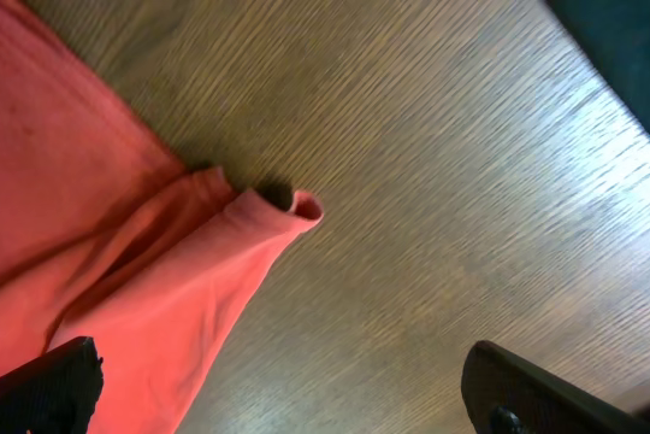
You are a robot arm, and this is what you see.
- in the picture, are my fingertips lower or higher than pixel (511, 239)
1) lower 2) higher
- 1
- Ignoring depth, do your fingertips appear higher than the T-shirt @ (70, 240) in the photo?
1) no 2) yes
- 1
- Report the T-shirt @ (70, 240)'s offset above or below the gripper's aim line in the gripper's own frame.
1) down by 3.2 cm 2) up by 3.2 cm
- 1
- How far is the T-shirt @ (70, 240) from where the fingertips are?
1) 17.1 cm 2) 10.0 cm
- 1
